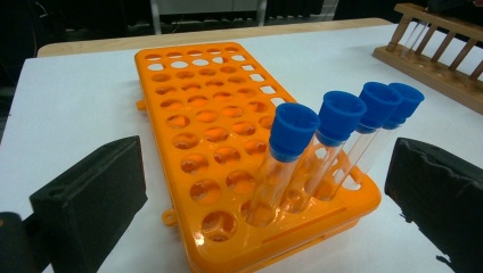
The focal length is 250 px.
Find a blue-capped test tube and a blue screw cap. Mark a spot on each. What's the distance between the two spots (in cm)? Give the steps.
Blue-capped test tube: pixel (295, 121), depth ≈ 9.3 cm
Blue screw cap: pixel (412, 97), depth ≈ 11.4 cm
Difference in the image plane ≈ 6.0 cm
Depth difference = 11.4 − 9.3 = 2.1 cm
Distance = √(difference in the image plane² + depth difference²) = √(6.0² + 2.1²) = 6.4 cm
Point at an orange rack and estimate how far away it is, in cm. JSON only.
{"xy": [213, 94], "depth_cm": 22.0}
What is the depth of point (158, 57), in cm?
26.8
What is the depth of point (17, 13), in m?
1.037
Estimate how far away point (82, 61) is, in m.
0.333
